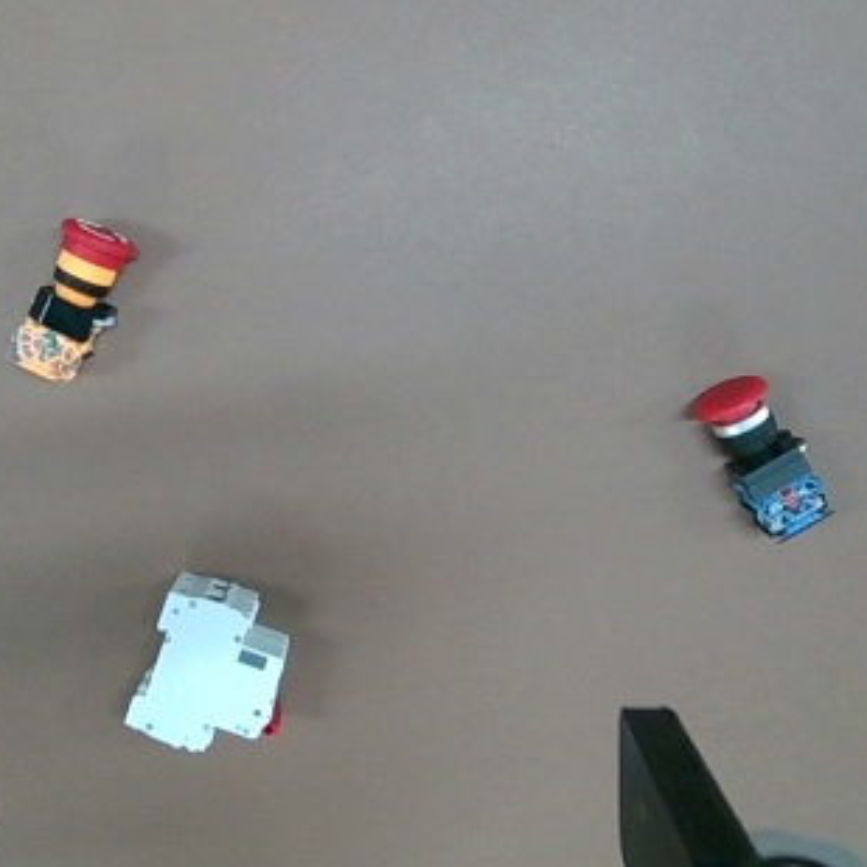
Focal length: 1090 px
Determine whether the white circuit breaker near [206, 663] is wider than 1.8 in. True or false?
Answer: true
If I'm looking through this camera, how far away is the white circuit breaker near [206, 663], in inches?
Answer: 21.1 in
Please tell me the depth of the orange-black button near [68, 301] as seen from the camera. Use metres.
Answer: 0.529 m
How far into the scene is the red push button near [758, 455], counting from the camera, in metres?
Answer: 0.537 m
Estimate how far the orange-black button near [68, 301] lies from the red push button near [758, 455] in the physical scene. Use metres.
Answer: 0.348 m
